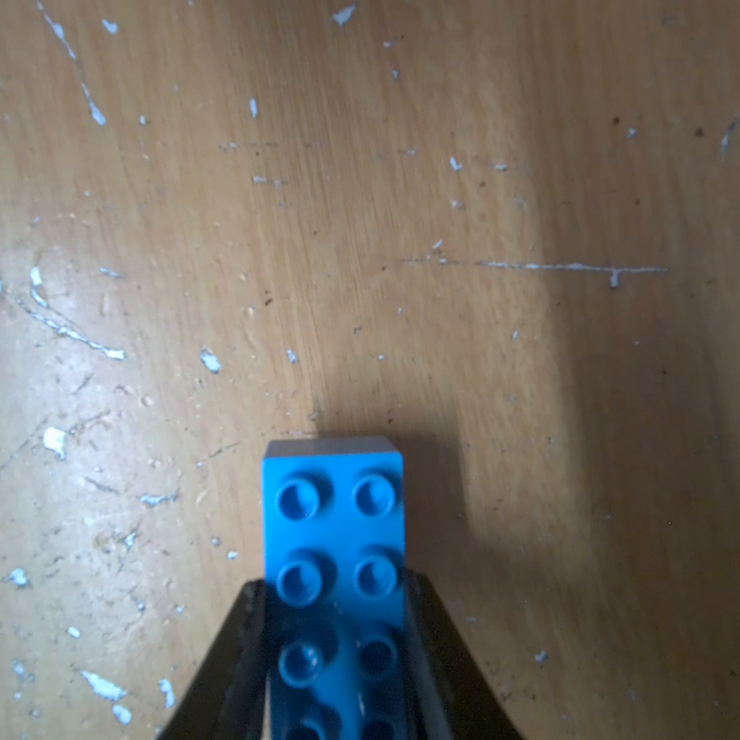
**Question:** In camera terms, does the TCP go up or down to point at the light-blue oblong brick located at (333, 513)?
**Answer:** up

